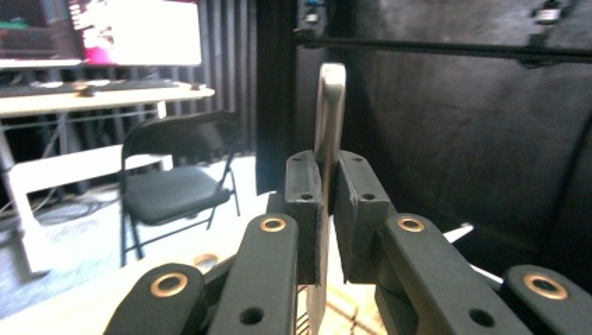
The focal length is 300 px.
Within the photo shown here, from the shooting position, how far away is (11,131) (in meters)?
1.540

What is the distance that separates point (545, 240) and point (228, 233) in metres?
1.092

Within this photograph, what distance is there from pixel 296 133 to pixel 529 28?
1060mm

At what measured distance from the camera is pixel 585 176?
3.075ft

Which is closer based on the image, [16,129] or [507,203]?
[507,203]

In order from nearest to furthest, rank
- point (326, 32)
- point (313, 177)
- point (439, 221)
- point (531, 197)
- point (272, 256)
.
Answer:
point (272, 256) < point (313, 177) < point (531, 197) < point (439, 221) < point (326, 32)

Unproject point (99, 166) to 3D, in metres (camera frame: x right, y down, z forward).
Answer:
(-1.155, -0.006, 1.772)

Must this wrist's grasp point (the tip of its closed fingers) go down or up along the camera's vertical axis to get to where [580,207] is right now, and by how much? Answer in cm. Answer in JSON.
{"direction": "down", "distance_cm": 11.9}

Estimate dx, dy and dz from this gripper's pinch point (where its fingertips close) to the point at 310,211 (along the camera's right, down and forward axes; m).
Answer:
(-0.006, 0.004, -0.037)

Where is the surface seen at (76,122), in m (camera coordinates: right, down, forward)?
(-1.267, -0.264, 1.731)

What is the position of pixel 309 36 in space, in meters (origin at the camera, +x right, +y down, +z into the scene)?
(0.064, -0.643, 1.485)

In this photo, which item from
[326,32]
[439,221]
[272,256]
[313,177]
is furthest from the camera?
[326,32]

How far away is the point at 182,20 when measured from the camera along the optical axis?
1.900 meters

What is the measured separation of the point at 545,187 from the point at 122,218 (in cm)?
146.8

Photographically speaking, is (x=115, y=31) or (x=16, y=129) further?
(x=115, y=31)

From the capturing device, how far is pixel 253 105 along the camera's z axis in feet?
8.720

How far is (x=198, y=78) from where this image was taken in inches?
88.83

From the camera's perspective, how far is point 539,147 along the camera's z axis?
1001 millimetres

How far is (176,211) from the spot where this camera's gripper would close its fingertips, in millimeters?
1076

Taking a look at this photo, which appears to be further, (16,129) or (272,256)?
(16,129)

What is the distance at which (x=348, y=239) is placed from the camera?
8.2cm

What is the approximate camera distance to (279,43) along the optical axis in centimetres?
146.2

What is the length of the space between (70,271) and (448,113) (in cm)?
178.0

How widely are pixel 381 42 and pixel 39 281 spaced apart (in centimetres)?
179.1

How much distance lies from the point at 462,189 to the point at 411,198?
0.228 m

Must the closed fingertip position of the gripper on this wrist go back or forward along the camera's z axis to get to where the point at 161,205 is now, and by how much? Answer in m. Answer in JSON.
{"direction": "forward", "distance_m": 0.973}

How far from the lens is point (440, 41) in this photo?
1.156m
